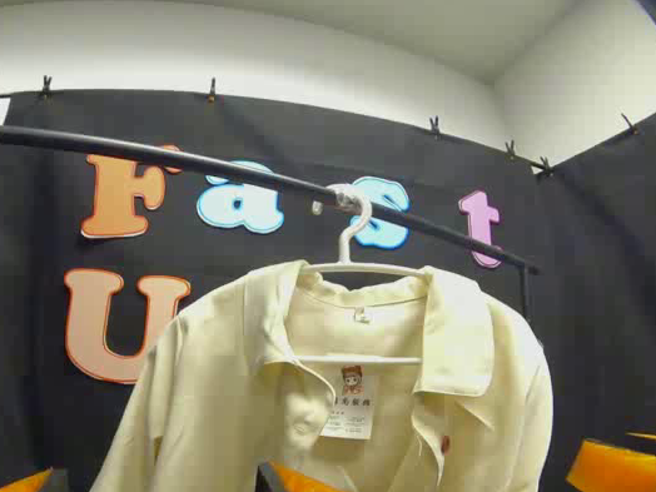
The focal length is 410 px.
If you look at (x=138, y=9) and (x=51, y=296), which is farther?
(x=138, y=9)

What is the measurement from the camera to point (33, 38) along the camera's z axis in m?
1.294

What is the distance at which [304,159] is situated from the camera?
43.43 inches

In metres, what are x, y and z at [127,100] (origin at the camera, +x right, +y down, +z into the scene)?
(-0.575, -0.540, 1.070)

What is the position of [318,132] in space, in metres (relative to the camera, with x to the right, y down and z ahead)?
(-0.006, -0.383, 1.174)

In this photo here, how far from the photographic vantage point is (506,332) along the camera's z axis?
310mm

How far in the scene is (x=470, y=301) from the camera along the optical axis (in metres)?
0.325

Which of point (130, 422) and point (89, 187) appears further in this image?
point (89, 187)

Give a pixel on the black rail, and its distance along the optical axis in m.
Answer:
(164, 158), 0.316 m

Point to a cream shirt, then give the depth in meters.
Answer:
[314,436], 0.276 meters

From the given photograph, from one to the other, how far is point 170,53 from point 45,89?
68.8cm

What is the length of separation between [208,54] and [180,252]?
1.265m

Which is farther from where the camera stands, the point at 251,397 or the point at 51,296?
the point at 51,296

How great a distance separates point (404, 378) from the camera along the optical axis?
1.099 ft

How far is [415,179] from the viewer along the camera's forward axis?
1.178 metres

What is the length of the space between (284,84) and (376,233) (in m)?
1.106

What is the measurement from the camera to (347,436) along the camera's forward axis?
1.043 ft

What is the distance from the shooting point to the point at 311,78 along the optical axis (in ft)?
5.919

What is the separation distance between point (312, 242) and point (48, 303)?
0.686 m
